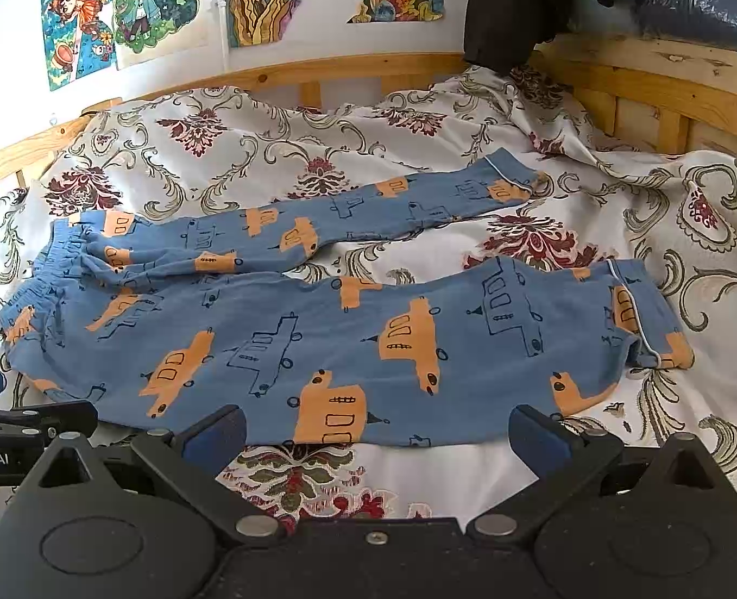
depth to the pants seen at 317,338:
30.3 centimetres
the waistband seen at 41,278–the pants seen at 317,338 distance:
34.4 centimetres
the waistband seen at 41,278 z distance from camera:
35.3 centimetres
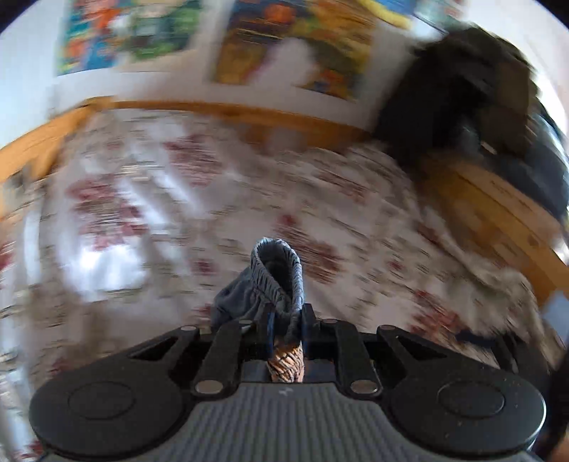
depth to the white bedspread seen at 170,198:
47.1 centimetres
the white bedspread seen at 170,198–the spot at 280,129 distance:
48.0 centimetres
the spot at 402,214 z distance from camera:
63.0 centimetres
